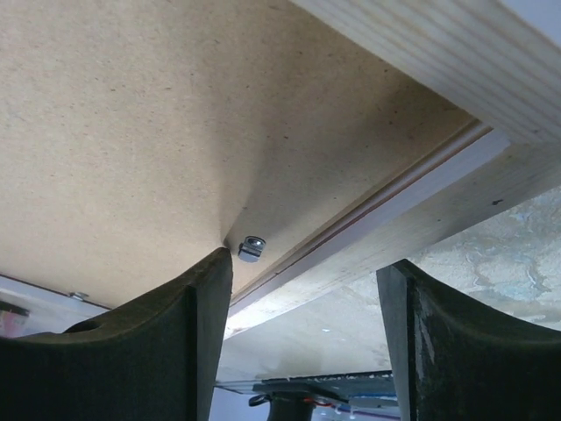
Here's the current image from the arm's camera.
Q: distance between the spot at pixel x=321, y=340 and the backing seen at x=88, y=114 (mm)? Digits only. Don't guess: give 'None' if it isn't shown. 239
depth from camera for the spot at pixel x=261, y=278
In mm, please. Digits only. 165
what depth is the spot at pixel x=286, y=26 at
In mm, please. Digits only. 65
